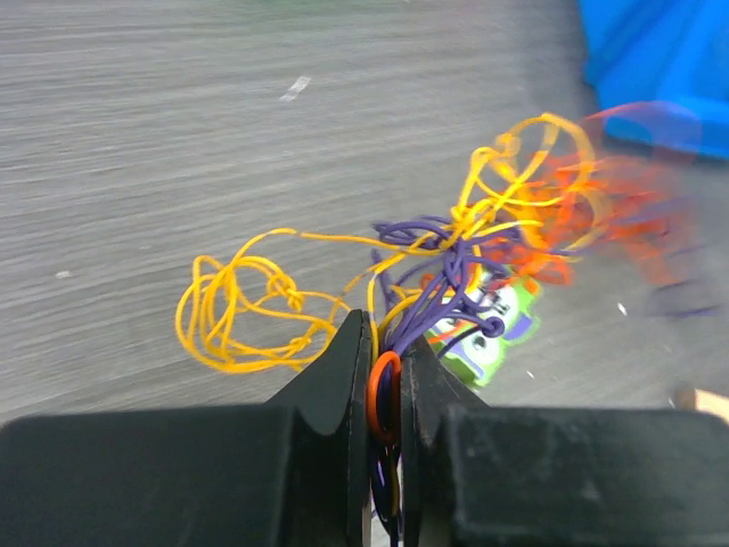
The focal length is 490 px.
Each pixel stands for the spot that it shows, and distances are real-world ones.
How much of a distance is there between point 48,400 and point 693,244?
386mm

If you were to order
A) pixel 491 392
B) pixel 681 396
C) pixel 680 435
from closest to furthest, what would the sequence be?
pixel 680 435 < pixel 491 392 < pixel 681 396

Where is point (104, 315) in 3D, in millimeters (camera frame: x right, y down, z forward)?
(-119, 19, 234)

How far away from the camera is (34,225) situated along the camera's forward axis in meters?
0.24

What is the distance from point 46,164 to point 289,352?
0.15 meters

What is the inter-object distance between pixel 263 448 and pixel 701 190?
1.333ft

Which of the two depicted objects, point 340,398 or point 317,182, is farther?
point 317,182

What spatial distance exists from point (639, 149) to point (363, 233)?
8.70 inches

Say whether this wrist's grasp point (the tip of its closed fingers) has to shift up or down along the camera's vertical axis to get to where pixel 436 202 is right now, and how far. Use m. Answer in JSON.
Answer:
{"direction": "up", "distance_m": 0.061}

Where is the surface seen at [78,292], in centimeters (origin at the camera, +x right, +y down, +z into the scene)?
(-13.1, 0.9, 23.5)

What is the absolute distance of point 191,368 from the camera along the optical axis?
0.23m

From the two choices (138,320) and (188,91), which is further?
(188,91)

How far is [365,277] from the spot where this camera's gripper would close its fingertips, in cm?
11.8

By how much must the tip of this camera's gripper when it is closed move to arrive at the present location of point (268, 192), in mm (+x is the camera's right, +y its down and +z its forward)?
(-59, -63, 121)

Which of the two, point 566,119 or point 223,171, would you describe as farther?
point 566,119

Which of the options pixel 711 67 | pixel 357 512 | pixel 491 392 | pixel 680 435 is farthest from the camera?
pixel 711 67

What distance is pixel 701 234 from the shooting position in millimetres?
329

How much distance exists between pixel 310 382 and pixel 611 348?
0.25 metres

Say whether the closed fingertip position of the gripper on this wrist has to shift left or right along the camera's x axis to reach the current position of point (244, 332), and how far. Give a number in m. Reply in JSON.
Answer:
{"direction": "left", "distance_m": 0.065}

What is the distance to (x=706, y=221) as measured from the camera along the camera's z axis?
33.4 centimetres

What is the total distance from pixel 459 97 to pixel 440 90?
14 mm

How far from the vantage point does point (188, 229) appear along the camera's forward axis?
0.836 feet

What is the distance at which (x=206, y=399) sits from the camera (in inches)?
9.10

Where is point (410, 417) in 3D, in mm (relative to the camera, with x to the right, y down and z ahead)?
(8, 23, 80)

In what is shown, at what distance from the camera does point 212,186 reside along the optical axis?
0.27 metres

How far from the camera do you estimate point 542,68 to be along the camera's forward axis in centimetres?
34.6

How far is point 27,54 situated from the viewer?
26.7 cm
